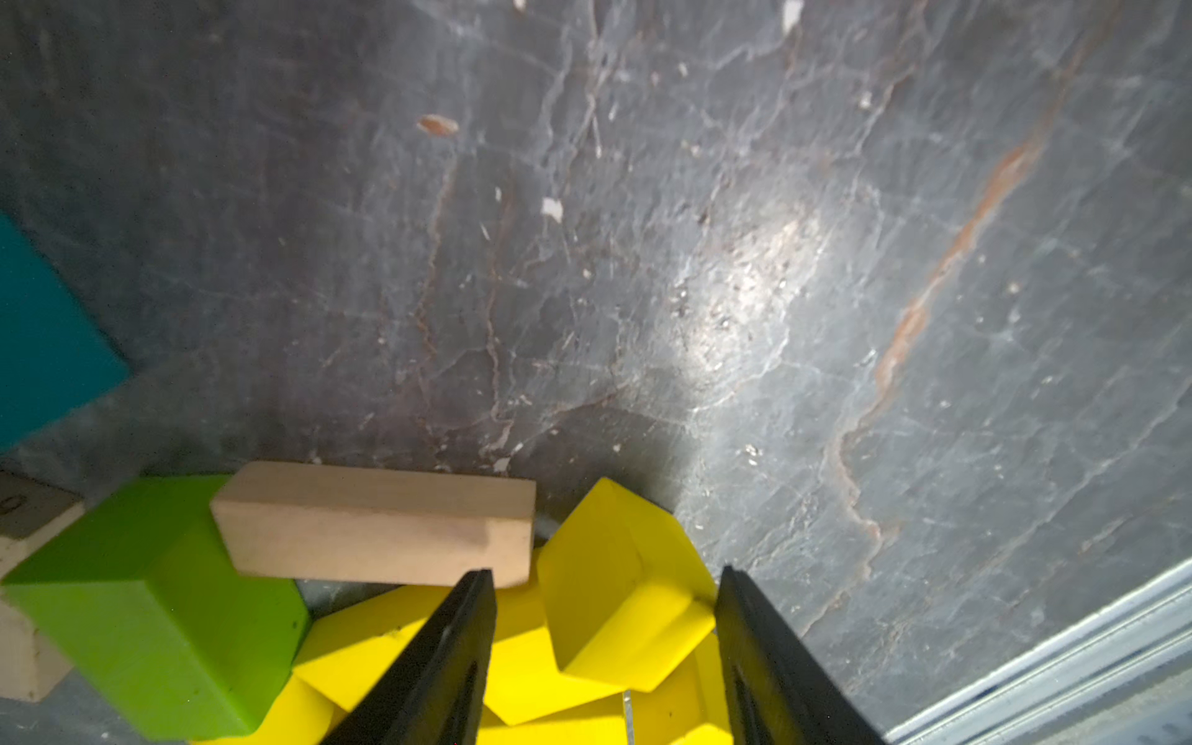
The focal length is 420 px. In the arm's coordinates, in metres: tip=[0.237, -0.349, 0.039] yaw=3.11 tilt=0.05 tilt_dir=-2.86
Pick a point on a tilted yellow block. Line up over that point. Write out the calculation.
Tilted yellow block: pixel (618, 582)
Spot straight below the gripper: (601, 597)
Error right in the image ≈ 0.004 m
Error up in the image ≈ 0.009 m
Image right, in the arm's axes = (cos(yaw), sin(yaw)) = (cos(3.11), sin(3.11)) = (-1.000, 0.032)
Image up, in the arm's axes = (-sin(yaw), cos(yaw)) = (-0.032, -1.000)
Move = error right * image right + error up * image up = 0.004 * (-1.000, 0.032) + 0.009 * (-0.032, -1.000) = (-0.004, -0.009) m
Target = tip + move = (0.237, -0.349) + (-0.004, -0.009) = (0.233, -0.358) m
Distance to move = sqrt((-0.004)^2 + (-0.009)^2) = 0.010 m
Lined up before moving (within 0.02 m)? 0.010 < 0.02, so yes
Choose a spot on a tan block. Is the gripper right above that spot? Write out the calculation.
Tan block: pixel (375, 521)
Spot straight below the gripper: (601, 597)
Error right in the image ≈ -0.051 m
Error up in the image ≈ 0.014 m
Image right, in the arm's axes = (cos(yaw), sin(yaw)) = (cos(3.11), sin(3.11)) = (-1.000, 0.032)
Image up, in the arm's axes = (-sin(yaw), cos(yaw)) = (-0.032, -1.000)
Move = error right * image right + error up * image up = -0.051 * (-1.000, 0.032) + 0.014 * (-0.032, -1.000) = (0.051, -0.016) m
Target = tip + move = (0.237, -0.349) + (0.051, -0.016) = (0.288, -0.365) m
Distance to move = sqrt(0.051^2 + (-0.016)^2) = 0.053 m
Lined up (within 0.02 m)? 0.053 >= 0.02, so no
